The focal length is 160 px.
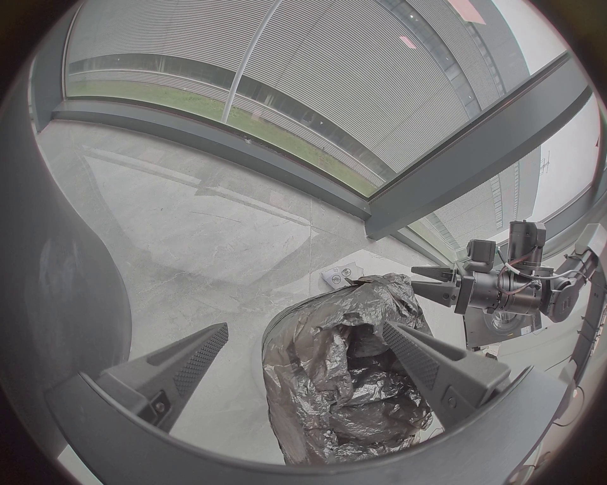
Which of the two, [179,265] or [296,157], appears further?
[296,157]

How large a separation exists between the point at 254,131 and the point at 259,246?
13.54 inches

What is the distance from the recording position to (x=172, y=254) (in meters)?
0.261

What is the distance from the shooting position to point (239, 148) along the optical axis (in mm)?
397

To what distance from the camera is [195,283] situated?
0.267m

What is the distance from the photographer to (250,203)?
402mm

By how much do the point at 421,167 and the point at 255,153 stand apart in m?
0.538

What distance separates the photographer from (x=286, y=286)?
368mm

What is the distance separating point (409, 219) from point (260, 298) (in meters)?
0.523

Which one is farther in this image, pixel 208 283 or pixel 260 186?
pixel 260 186

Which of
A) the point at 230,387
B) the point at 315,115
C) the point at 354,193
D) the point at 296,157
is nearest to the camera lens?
the point at 230,387

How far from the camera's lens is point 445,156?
0.375 metres

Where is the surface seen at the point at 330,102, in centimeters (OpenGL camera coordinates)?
(6.9, 36.2, -33.9)

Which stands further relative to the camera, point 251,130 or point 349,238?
point 349,238

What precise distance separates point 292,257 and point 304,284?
7.3 centimetres

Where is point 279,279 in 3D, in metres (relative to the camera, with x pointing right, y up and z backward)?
(-0.055, -0.082, -0.365)

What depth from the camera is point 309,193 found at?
0.531 m

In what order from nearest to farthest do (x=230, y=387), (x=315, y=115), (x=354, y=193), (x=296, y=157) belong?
1. (x=230, y=387)
2. (x=315, y=115)
3. (x=296, y=157)
4. (x=354, y=193)

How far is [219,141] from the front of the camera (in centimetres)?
36.9

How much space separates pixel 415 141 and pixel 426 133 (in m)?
0.045

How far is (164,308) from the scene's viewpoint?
220 mm

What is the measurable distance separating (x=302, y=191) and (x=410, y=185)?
374 millimetres

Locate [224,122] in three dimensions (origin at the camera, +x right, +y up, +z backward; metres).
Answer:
(-0.230, 0.353, -0.380)
